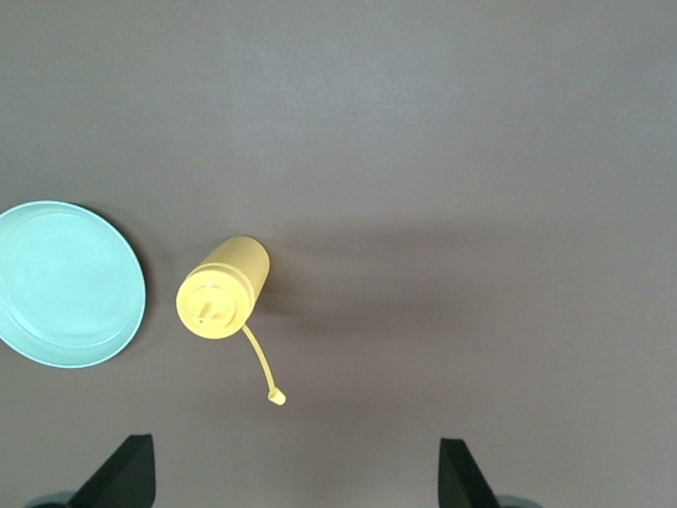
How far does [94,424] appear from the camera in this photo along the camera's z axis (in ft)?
2.001

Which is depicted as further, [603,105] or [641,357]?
[641,357]

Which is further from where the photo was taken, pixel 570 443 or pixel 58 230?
pixel 570 443

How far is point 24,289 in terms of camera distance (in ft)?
1.849

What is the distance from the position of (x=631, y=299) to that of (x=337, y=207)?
0.368 meters

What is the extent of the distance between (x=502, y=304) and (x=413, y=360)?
126mm

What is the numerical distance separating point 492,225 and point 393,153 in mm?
141

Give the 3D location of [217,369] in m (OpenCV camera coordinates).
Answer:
(-0.151, 0.144, 0.595)

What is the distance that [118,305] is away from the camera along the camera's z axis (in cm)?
56.6

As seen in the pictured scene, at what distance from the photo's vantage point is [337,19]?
1.683 feet

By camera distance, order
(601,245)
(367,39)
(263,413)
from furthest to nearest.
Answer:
1. (263,413)
2. (601,245)
3. (367,39)

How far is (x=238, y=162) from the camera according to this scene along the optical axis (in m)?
0.543

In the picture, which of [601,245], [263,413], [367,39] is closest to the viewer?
[367,39]

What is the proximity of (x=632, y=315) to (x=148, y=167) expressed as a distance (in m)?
0.595

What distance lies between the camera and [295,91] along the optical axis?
20.77 inches

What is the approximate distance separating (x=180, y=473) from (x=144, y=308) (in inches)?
9.41

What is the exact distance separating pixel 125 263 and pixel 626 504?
0.716m

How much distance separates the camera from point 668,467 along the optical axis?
62.4 cm

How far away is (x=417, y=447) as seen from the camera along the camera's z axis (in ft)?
2.023

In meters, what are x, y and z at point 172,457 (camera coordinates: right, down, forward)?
(-0.218, 0.267, 0.620)

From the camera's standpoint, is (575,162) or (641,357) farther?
(641,357)

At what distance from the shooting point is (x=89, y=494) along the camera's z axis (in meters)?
0.113

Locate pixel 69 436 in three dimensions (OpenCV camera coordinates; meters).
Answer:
(-0.351, 0.237, 0.613)
